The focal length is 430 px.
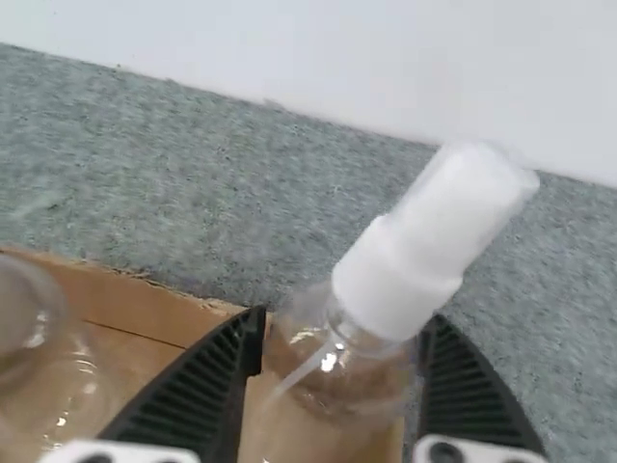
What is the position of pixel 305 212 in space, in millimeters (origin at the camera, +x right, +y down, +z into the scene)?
(-8, -14, 304)

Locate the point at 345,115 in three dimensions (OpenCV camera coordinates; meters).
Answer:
(0.024, -0.098, 0.363)

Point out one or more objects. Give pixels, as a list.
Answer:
- clear plastic bottle [328, 376]

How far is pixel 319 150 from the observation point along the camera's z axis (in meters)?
0.33

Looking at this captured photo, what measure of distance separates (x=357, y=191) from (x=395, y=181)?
0.03 metres

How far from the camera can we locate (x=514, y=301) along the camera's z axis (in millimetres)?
285

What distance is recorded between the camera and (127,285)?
8.55 inches

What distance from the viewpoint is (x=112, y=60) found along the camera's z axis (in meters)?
0.36

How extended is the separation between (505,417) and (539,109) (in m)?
0.31

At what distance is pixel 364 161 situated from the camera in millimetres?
335

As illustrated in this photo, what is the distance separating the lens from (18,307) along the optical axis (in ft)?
0.66

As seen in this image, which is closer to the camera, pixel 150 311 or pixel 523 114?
pixel 150 311

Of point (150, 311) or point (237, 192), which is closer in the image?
point (150, 311)

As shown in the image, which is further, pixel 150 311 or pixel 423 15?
pixel 423 15

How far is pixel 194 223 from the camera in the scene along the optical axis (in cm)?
28.9

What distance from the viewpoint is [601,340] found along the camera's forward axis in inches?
10.97

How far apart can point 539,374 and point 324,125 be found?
0.757 ft

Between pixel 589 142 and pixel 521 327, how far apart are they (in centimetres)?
17.7
